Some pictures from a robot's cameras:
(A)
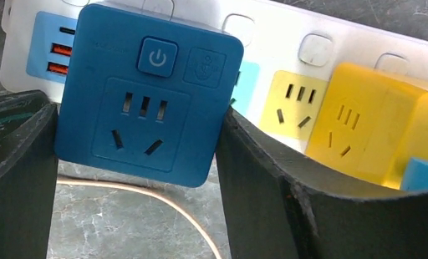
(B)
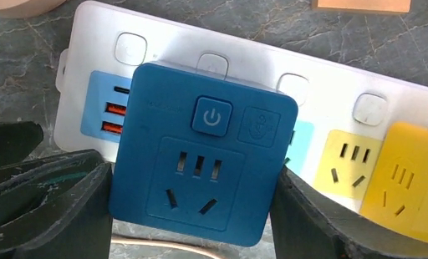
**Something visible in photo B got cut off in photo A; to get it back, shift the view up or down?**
up

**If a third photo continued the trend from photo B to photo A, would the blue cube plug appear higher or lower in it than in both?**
higher

